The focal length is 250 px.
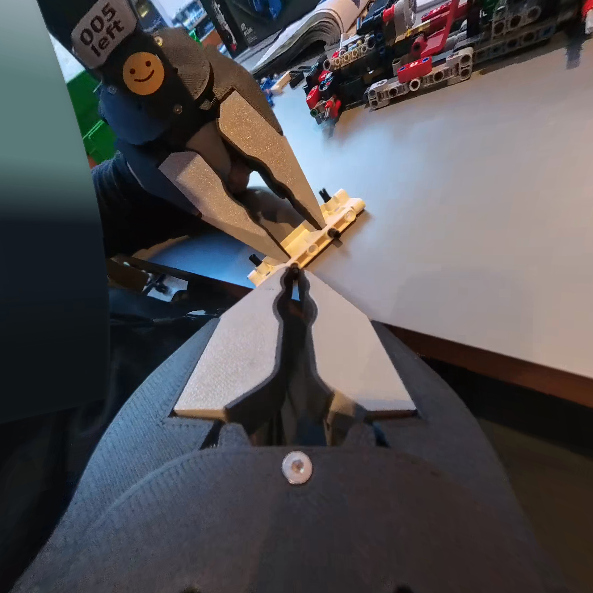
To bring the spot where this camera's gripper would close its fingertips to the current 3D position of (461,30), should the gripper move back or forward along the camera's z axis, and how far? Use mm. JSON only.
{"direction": "forward", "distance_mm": 37}

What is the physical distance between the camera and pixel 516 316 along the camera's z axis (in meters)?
0.095

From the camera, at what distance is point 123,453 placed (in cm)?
5.5

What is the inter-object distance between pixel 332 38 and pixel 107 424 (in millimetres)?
488

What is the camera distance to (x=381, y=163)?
0.584ft

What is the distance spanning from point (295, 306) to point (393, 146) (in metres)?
0.138

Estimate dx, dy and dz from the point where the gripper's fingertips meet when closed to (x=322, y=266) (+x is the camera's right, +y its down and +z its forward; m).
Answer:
(0.017, -0.005, 0.005)

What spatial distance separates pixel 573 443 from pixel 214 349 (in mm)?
119

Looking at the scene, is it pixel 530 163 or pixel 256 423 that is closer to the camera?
pixel 256 423

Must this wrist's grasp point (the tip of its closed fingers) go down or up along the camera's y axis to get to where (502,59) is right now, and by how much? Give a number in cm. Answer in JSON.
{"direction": "up", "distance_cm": 14.7}

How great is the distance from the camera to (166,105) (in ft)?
0.498

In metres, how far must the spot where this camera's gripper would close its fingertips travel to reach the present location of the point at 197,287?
0.135

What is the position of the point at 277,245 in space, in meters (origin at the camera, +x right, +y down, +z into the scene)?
(-0.012, -0.033, 0.158)

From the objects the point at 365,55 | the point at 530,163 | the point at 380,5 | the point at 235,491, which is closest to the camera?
the point at 235,491

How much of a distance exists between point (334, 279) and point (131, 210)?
24.4cm

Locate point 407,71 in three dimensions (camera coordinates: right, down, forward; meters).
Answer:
(0.083, -0.167, 0.185)

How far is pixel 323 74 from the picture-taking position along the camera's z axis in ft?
0.790

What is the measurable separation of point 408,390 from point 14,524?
158 millimetres

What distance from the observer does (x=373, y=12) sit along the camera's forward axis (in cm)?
18.4

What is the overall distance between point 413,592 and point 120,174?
0.318 meters

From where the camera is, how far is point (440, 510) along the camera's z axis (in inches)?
1.74

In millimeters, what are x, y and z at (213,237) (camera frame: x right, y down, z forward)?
(-83, -59, 249)

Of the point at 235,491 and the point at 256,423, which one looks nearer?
the point at 235,491

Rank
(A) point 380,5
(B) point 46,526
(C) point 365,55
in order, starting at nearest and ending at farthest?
1. (B) point 46,526
2. (A) point 380,5
3. (C) point 365,55

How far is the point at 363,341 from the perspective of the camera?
8.6 cm

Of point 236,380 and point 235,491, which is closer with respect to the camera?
point 235,491

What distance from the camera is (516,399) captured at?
9.3 centimetres
